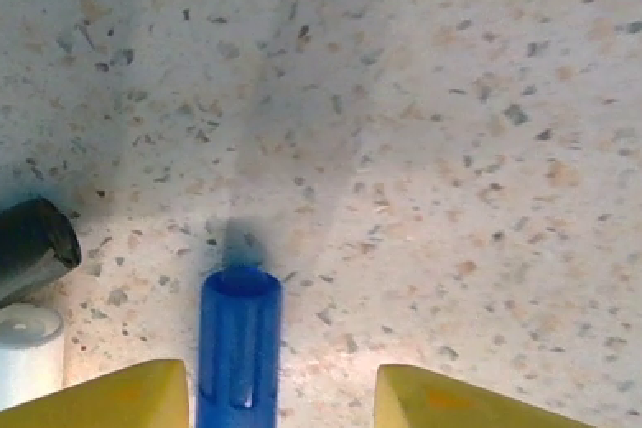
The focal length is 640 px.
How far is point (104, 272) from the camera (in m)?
0.12
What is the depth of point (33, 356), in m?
0.11
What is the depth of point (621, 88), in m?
0.12
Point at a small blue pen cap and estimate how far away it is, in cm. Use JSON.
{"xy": [241, 328], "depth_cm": 11.3}
